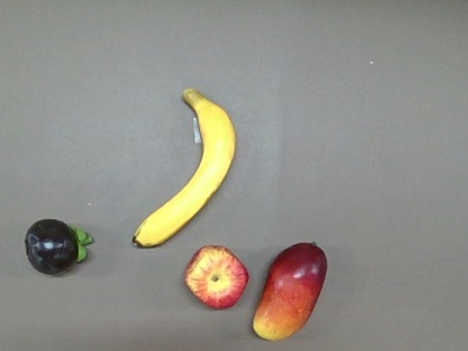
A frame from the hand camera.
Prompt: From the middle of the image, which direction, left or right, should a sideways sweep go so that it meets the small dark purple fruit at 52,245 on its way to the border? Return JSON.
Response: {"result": "left"}

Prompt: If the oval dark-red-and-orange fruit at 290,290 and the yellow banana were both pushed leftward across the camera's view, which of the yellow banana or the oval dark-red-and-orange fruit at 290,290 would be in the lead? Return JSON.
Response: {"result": "the yellow banana"}

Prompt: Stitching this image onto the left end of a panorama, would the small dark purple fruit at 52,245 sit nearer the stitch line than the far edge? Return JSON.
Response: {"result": "no"}

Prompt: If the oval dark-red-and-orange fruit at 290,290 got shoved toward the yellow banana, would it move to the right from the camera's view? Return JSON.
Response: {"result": "no"}

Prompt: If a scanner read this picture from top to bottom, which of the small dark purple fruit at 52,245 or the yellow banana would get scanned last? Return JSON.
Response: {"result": "the small dark purple fruit"}

